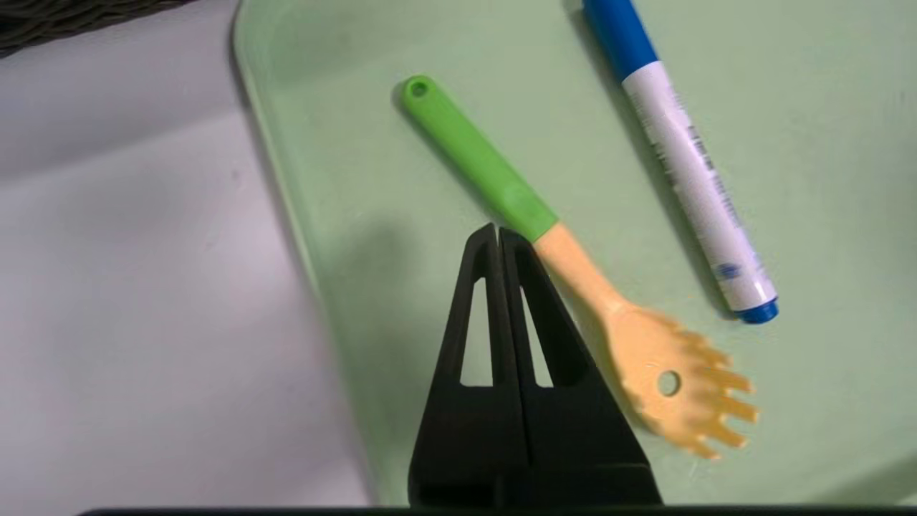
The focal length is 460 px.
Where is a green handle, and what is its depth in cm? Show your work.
Pixel: (511, 196)
Edges: (407, 81), (543, 232)
Apparent size = sqrt((543 - 407)**2 + (232 - 81)**2) = 203 px
Real size ~ 7.9 cm
Depth = focal length * real size / apparent size = 460 * 7.9 / 203 = 17.9 cm
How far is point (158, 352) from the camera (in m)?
0.171
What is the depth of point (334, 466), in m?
0.172
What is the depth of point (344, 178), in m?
0.180
